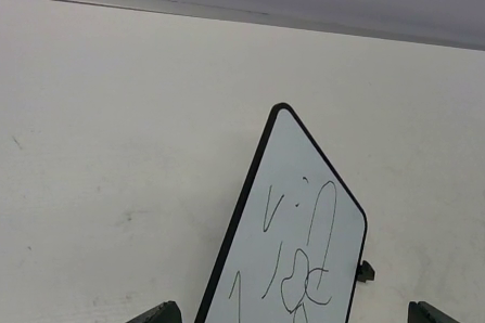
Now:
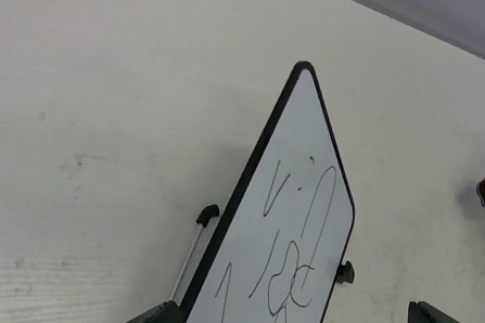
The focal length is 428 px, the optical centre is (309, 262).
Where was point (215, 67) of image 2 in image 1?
[227, 120]
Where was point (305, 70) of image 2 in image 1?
[282, 110]
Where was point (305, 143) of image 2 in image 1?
[295, 167]
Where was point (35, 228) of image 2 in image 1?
[103, 273]
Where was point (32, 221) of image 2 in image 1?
[100, 269]
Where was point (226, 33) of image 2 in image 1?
[232, 90]
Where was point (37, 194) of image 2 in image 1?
[102, 247]
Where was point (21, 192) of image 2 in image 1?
[90, 248]
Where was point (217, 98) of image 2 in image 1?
[232, 145]
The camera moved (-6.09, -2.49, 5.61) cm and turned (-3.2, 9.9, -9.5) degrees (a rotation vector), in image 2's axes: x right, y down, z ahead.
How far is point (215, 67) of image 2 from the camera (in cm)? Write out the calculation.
Same point in image 1: (227, 120)
Lens distortion: small
Corrected for the turn = (227, 120) rotated by (3.2, -9.9, 9.5) degrees = (173, 67)
Disparity in x = 173 - 215 = -42 px
Pixels from centre = 173 - 309 = -136 px
Depth = (focal length · move right - pixels from centre · move ahead) / disparity = (428 · (-6.09) - (-136) · 5.61) / (-42) = (-2606.52 - (-762.96)) / (-42) = -1843.56 / (-42) = 43.9 cm
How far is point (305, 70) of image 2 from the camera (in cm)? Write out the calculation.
Same point in image 1: (282, 110)
Lens distortion: small
Corrected for the turn = (282, 110) rotated by (3.2, -9.9, 9.5) degrees = (234, 70)
Disparity in x = 234 - 305 = -71 px
Pixels from centre = 234 - 309 = -75 px
Depth = (focal length · move right - pixels from centre · move ahead) / disparity = (428 · (-6.09) - (-75) · 5.61) / (-71) = (-2606.52 - (-420.75)) / (-71) = -2185.77 / (-71) = 30.8 cm
